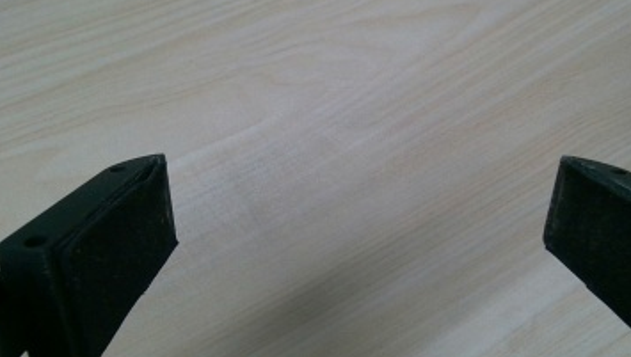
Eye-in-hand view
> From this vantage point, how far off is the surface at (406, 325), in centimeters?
14.5
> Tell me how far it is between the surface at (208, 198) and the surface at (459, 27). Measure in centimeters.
14.9
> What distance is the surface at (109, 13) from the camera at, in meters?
0.194
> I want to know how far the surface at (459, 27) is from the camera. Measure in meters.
0.192
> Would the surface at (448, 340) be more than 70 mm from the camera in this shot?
yep
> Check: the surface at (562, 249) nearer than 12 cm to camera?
yep
